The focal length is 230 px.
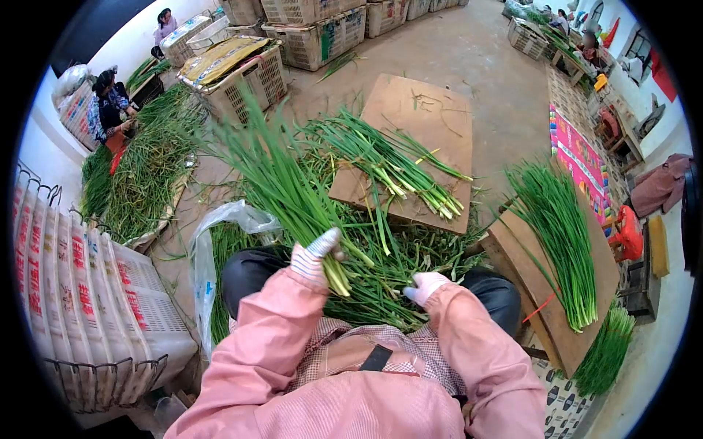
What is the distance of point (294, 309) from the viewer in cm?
29.3

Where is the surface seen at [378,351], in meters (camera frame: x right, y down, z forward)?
(0.036, 0.227, 0.343)

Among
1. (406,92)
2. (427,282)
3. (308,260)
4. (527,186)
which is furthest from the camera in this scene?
(406,92)

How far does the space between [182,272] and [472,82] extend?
6.730ft

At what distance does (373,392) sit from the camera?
22.1 cm

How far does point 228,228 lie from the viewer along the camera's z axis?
734 millimetres

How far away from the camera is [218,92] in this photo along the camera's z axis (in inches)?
30.08

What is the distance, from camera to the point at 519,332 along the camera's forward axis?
713mm

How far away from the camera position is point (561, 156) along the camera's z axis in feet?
3.321

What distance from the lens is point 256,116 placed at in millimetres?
1009

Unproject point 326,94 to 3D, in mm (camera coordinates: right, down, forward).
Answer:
(-178, -719, 1125)

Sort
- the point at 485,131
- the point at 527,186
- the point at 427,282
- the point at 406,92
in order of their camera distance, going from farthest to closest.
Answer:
the point at 485,131 → the point at 406,92 → the point at 527,186 → the point at 427,282

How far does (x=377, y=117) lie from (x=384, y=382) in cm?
63.1

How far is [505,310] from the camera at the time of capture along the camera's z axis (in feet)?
1.206

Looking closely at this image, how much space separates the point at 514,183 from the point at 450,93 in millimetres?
425

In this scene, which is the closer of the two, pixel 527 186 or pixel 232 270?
pixel 232 270

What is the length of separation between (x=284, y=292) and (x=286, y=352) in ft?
0.304

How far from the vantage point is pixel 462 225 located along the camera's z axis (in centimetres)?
50.0

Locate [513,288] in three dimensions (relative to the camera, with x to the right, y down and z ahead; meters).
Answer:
(0.333, 0.145, 0.382)

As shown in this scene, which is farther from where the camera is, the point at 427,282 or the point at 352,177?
the point at 352,177

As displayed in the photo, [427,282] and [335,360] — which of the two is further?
[427,282]

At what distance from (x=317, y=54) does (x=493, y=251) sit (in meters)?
1.364

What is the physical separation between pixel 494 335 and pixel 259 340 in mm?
361
